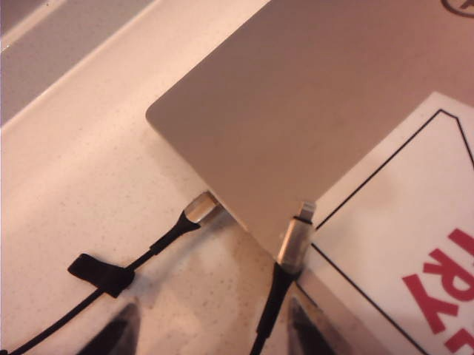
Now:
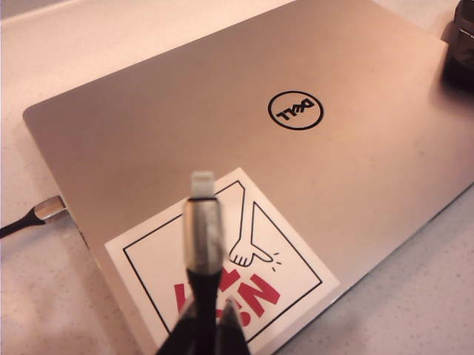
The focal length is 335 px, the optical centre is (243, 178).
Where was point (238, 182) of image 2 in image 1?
[441, 111]
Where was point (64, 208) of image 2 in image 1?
[216, 204]
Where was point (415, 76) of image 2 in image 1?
out of view
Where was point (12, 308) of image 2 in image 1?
[191, 334]
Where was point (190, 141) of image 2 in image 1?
[344, 82]
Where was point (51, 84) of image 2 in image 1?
[163, 83]
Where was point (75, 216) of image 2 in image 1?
[232, 209]
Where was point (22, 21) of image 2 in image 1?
[120, 36]
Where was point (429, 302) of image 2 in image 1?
out of view
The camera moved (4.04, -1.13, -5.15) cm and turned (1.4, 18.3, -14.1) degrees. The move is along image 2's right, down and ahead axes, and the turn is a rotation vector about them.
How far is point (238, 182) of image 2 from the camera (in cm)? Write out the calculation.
In image 1: (441, 111)
Lens distortion: small
Corrected for the turn = (441, 111) rotated by (-1.4, -18.3, 14.1) degrees = (324, 159)
Parallax in x = 324 - 238 = 86 px
Pixels from centre = 324 - 243 = 81 px
Depth = (focal length * move right - pixels from centre * move ahead) / parallax = (335 * 4.04 - 81 * (-5.15)) / 86 = (1353.4 - (-417.15)) / 86 = 1770.55 / 86 = 20.6 cm
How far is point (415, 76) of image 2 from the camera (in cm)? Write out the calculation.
In image 1: out of view, so can't triangulate
Depth ~ 26.9 cm
